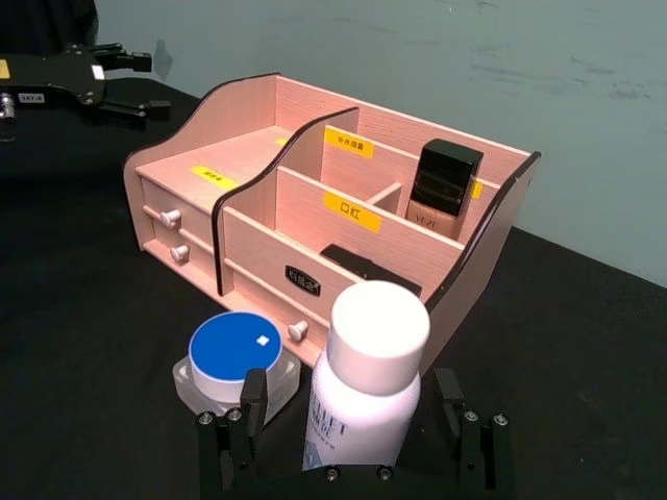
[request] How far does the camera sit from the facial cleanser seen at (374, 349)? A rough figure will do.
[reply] 134 millimeters
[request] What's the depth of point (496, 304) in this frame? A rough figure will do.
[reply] 372 millimeters
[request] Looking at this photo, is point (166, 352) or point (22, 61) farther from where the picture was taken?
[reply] Point (22, 61)
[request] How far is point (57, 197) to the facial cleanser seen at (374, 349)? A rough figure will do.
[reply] 457 millimeters
